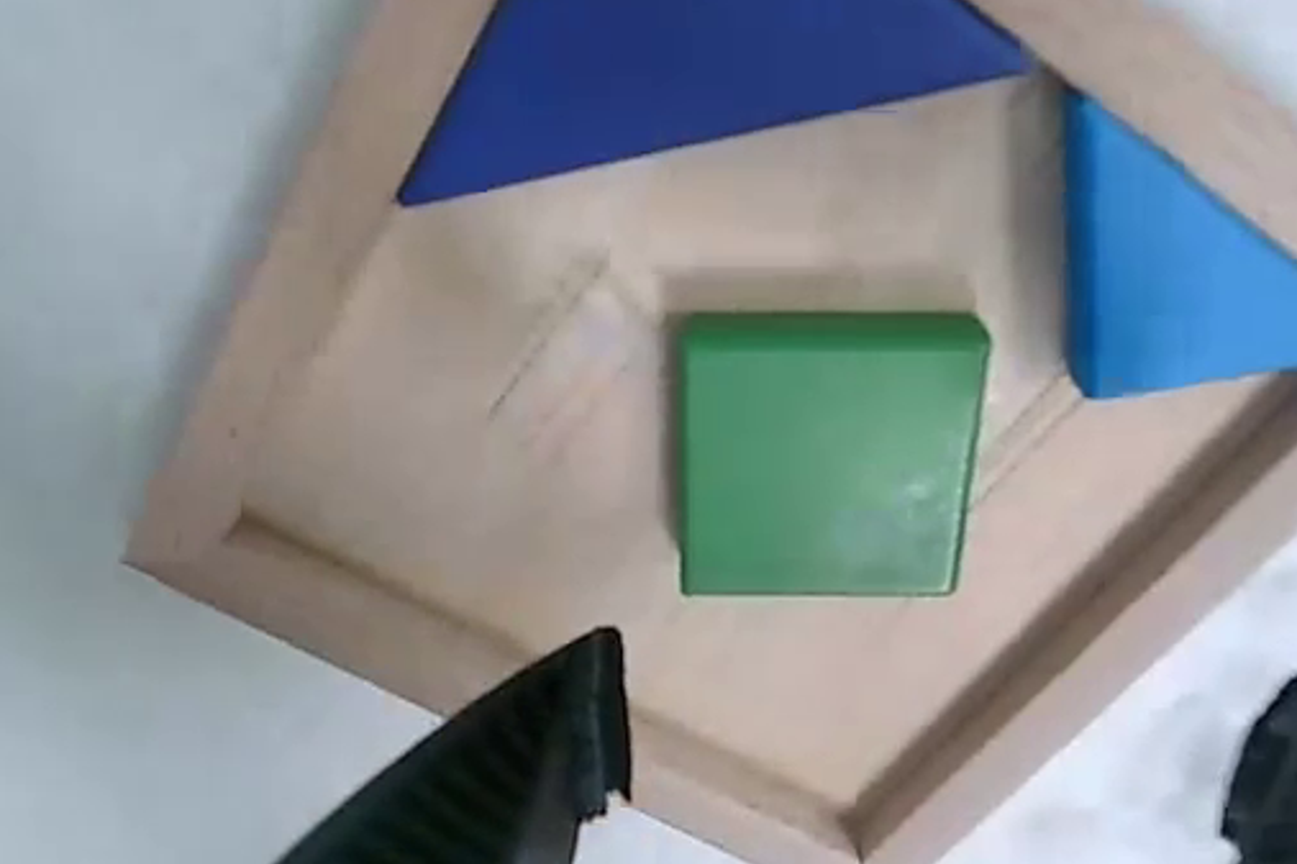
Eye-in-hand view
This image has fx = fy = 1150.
Query: please estimate depth for the tray
In mm, please.
Result: 136 millimetres
Query: To pick up the green square, how wide is it across? In mm, please.
Result: 37 millimetres
Query: how far away is the green square from the camera in this shot
In mm, please.
Result: 143 millimetres
